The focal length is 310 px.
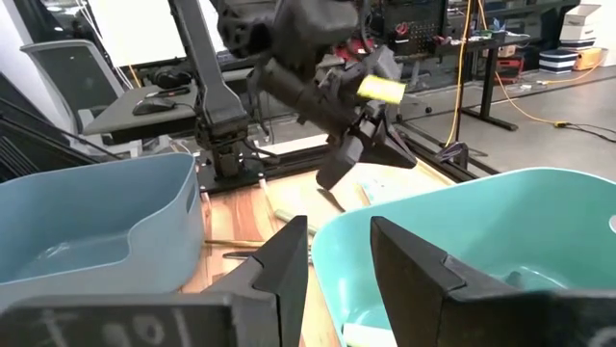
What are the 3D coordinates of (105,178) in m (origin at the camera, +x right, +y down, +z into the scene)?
(-0.308, 0.009, 0.456)

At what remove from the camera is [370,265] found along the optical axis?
1.010 feet

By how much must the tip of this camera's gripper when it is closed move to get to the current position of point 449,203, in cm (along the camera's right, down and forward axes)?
(11.9, 1.1, 18.9)

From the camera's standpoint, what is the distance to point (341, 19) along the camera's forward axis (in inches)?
10.94

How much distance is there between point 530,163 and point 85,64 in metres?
2.918

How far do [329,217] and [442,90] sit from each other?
3.504m

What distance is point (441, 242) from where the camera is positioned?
0.319 m

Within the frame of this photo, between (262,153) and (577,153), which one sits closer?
(262,153)

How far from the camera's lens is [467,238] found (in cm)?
32.4

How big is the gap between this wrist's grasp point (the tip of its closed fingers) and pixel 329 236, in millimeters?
165

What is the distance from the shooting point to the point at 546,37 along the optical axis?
160.95 inches

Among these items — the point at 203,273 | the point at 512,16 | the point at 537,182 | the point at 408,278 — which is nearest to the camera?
the point at 408,278

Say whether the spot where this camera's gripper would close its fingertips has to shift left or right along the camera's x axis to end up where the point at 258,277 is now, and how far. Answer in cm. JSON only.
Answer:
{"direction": "left", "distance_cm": 2.2}

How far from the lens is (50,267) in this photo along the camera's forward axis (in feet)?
1.445

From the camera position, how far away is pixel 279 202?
0.535 m

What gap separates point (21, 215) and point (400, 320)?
55.9 centimetres

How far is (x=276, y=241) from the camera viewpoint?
83 mm

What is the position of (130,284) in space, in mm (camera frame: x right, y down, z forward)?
(-202, 122, 339)

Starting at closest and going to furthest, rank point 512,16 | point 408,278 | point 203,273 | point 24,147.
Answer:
point 408,278 < point 203,273 < point 24,147 < point 512,16

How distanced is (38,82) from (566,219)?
357.0cm

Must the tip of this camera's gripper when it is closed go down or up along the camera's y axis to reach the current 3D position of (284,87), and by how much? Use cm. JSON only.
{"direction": "up", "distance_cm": 10.6}

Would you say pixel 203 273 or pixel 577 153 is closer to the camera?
pixel 203 273

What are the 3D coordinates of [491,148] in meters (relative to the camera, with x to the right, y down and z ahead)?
(1.429, -0.194, 2.503)

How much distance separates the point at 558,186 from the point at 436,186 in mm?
225

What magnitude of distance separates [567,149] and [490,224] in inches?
106.04

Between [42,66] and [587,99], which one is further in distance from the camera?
[587,99]

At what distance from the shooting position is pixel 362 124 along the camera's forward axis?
326 millimetres
